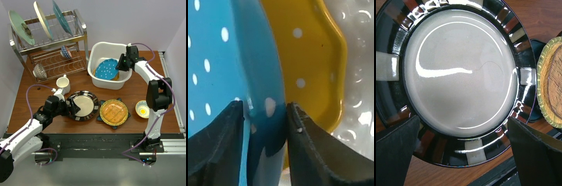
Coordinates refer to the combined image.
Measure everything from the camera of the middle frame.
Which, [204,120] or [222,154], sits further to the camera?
[204,120]

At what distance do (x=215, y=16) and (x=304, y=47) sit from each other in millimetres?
75

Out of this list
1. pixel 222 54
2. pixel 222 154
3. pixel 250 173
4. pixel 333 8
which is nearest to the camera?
pixel 222 154

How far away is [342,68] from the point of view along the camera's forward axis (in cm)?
21.2

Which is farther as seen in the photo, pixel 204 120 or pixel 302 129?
pixel 204 120

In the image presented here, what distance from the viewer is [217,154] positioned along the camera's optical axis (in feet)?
0.28

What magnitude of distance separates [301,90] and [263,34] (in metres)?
0.11

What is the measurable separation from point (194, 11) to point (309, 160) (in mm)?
142

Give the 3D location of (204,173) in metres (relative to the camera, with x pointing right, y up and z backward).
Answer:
(-0.016, -0.017, -0.066)

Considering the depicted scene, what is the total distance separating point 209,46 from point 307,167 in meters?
0.12

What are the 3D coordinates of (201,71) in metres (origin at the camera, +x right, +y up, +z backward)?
(-0.053, 0.014, -0.200)

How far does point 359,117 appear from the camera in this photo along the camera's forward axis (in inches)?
9.13

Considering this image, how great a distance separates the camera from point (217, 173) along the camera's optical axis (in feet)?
0.24

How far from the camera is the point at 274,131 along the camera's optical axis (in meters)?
0.13

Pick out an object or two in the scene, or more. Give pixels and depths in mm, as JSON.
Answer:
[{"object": "orange dotted plate", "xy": [318, 46], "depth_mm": 216}]

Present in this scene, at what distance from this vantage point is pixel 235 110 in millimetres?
127

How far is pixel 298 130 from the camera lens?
0.11 m

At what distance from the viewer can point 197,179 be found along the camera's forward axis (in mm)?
58
